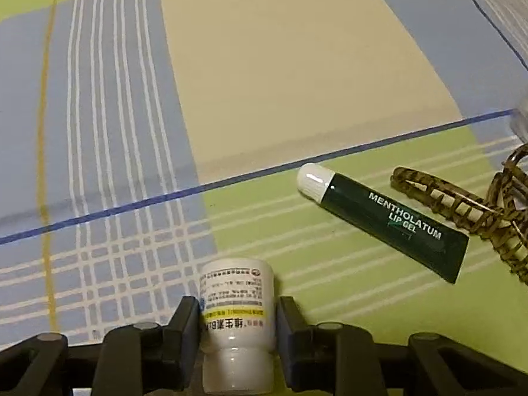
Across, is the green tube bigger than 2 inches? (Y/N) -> N
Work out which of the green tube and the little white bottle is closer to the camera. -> the little white bottle
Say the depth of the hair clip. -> 7.0 inches
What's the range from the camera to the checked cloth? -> 9.9 inches
